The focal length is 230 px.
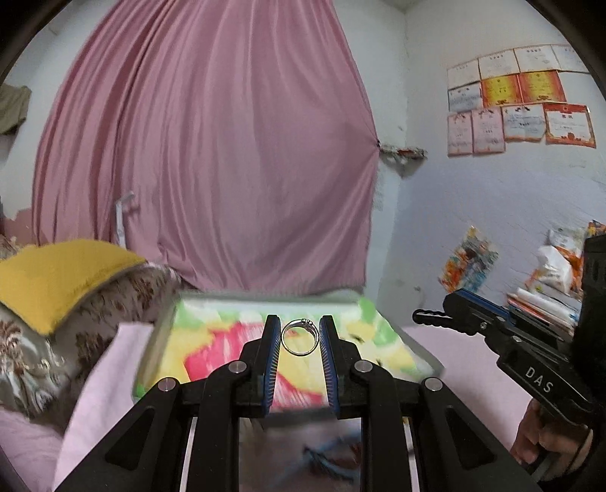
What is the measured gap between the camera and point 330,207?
1.360 metres

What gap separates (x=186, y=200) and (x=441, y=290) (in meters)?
1.496

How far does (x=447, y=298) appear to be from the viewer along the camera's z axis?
0.477ft

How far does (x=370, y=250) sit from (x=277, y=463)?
152.0cm

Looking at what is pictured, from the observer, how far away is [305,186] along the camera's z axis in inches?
50.24

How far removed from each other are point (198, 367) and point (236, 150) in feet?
3.879

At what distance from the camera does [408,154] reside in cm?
127.3

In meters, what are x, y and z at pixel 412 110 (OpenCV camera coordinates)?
(0.822, -1.114, 1.276)

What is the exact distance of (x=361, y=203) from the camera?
1.406 meters

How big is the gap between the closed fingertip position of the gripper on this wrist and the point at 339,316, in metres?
0.319

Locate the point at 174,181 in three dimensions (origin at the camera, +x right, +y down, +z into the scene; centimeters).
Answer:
(-69.4, -45.5, 110.3)

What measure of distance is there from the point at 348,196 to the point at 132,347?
136.4cm

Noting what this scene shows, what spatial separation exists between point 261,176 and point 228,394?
126.6 centimetres

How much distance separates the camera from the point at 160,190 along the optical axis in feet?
3.590

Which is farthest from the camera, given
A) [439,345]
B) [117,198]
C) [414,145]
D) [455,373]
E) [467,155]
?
[414,145]

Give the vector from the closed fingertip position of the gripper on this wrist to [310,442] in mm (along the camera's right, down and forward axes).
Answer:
(10, 119, 26)

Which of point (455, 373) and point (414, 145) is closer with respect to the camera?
point (455, 373)

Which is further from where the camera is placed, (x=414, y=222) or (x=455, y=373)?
(x=414, y=222)

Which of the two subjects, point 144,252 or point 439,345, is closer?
point 439,345

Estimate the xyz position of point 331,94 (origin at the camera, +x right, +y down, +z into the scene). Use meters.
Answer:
(0.195, -1.027, 1.131)

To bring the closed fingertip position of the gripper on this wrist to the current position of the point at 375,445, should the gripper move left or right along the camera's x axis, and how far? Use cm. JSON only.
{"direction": "right", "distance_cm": 2.0}

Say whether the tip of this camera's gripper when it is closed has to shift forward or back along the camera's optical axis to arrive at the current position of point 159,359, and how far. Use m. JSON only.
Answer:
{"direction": "forward", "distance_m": 0.093}

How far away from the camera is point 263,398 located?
69 mm

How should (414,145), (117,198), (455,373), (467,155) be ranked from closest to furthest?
(455,373) → (467,155) → (117,198) → (414,145)

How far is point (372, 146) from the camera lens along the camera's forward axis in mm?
1326

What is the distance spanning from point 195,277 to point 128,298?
2.313ft

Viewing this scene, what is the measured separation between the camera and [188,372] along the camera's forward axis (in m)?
0.221
